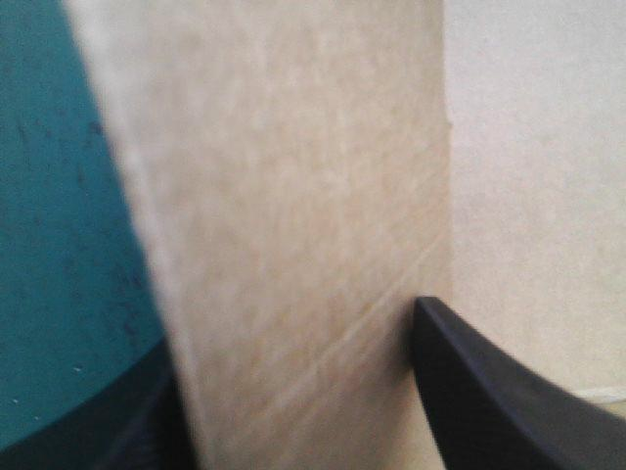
In this picture, how far from the camera is point 601,423 in metres?
=> 0.066 m
Find which of point 444,15 and point 76,420 lies farther from the camera.
=> point 444,15
More than 0.03 m between the camera and point 559,446? Yes or no?
=> yes
I want to know how far point 83,96 is from the camera. [metres]
=> 0.173 m
Which of these two is further from the camera: point 67,154, point 154,357?
=> point 67,154
Could you work out the distance between point 444,15 and point 154,357 in metres?
=> 0.141 m
